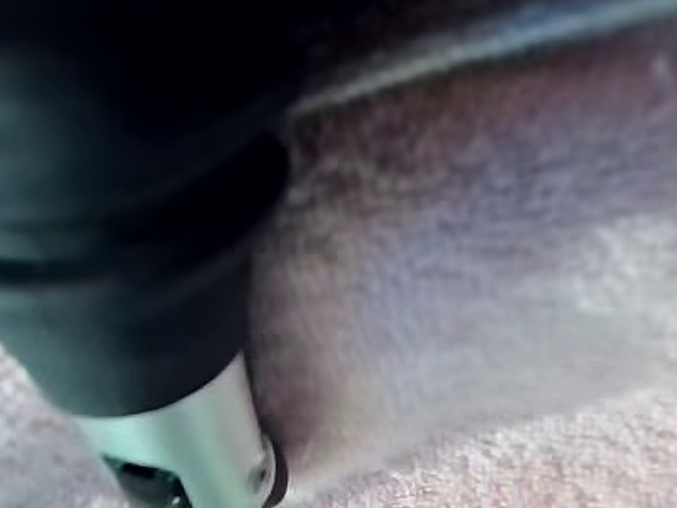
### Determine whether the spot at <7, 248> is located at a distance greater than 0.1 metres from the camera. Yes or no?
No

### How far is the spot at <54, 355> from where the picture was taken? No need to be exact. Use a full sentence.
Along the camera's viewing axis, the spot at <54, 355> is 0.09 metres out.

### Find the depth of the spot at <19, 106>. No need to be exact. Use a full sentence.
The spot at <19, 106> is at a depth of 0.06 metres.

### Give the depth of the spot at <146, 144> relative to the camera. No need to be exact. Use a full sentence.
The estimated depth of the spot at <146, 144> from the camera is 0.07 metres.

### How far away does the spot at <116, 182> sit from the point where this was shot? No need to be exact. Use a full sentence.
The spot at <116, 182> has a depth from the camera of 0.07 metres.

